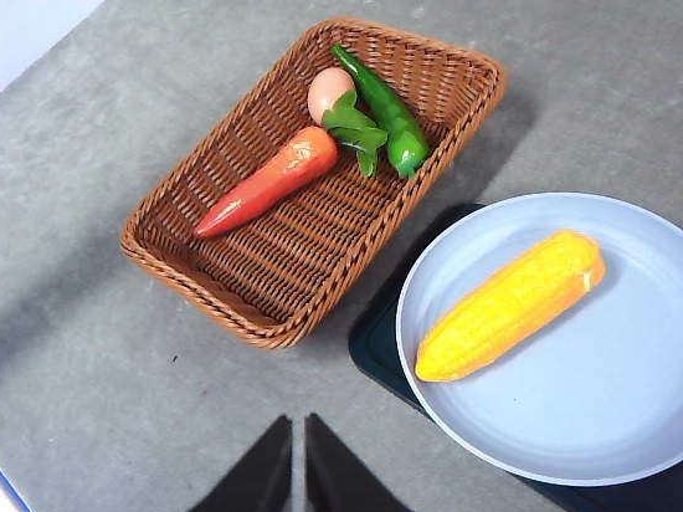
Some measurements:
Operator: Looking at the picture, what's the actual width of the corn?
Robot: About 4.3 cm across.
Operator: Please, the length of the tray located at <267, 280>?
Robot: Estimated 28.6 cm.
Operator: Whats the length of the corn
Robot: About 13.5 cm, I think.
